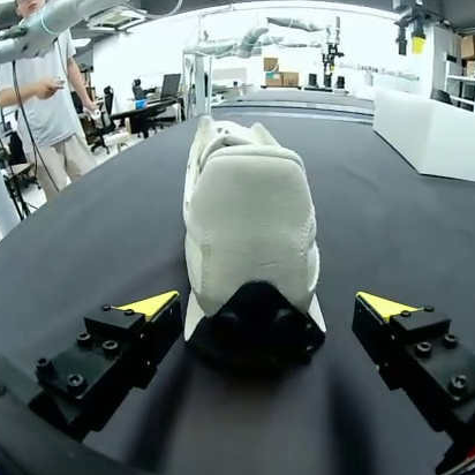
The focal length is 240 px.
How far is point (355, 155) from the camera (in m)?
0.46
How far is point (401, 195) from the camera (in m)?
0.31
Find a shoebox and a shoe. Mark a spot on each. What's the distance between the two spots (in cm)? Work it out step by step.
Shoebox: pixel (450, 141), depth ≈ 34.3 cm
Shoe: pixel (247, 206), depth ≈ 8.6 cm
Offset across the image ≈ 36.5 cm
Depth offset = 34.3 - 8.6 = 25.7 cm
Distance = √(offset across the image² + depth offset²) = √(36.5² + 25.7²) = 44.6 cm
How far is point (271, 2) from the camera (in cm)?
337.6
